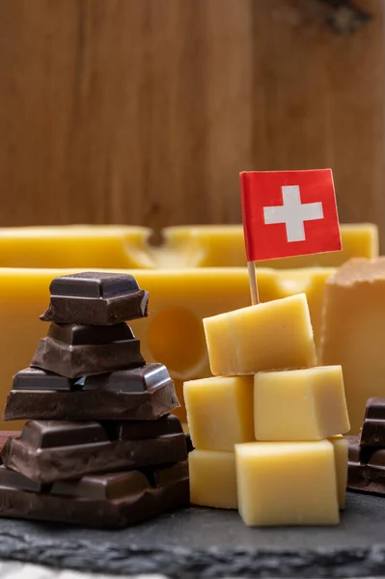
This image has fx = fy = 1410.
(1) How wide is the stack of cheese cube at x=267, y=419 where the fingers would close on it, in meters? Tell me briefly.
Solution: My estimate is 0.044 m.
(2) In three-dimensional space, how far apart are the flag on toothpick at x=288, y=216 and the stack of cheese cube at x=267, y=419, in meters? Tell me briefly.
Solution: Just about 0.065 m.
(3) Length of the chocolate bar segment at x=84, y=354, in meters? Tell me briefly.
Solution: It comes to about 0.029 m.
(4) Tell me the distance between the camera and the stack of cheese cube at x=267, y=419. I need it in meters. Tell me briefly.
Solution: 0.390 m from the camera.
